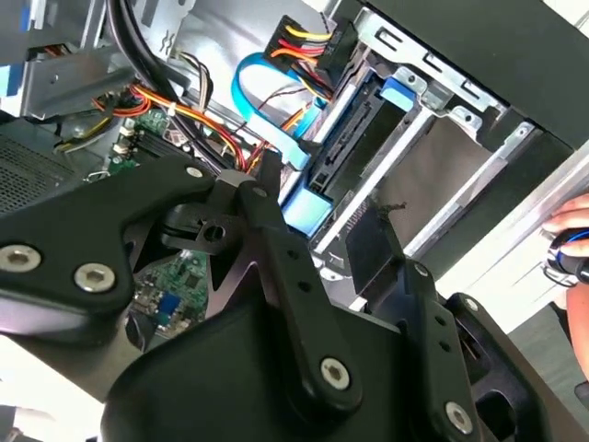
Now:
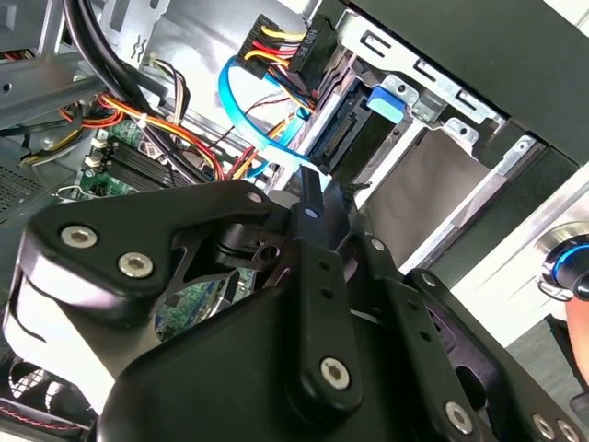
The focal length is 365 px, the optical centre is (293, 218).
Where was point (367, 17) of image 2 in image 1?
[382, 15]
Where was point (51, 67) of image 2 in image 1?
[89, 60]
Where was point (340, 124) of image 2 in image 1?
[356, 112]
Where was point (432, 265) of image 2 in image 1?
[437, 242]
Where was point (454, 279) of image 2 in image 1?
[458, 255]
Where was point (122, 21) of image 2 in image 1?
[152, 17]
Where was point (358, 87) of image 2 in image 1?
[372, 77]
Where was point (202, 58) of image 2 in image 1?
[224, 50]
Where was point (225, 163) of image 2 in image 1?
[243, 150]
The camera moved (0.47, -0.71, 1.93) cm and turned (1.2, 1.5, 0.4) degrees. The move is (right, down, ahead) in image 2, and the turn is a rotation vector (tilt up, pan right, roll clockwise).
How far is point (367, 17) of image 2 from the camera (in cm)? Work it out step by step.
In image 1: (382, 15)
Lens distortion: small
With the camera's turn undone = (382, 15) rotated by (-1.2, -1.5, -0.4) degrees = (370, 25)
Shift in y = 25 − 17 = 8 px, too small to triangulate
Depth ≈ 13.6 cm
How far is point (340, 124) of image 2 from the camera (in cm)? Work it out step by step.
In image 1: (356, 112)
Lens distortion: small
With the camera's turn undone = (356, 112) rotated by (-1.2, -1.5, -0.4) degrees = (345, 120)
Shift in x = 345 − 340 = 5 px, too small to triangulate
Depth ≈ 17.6 cm
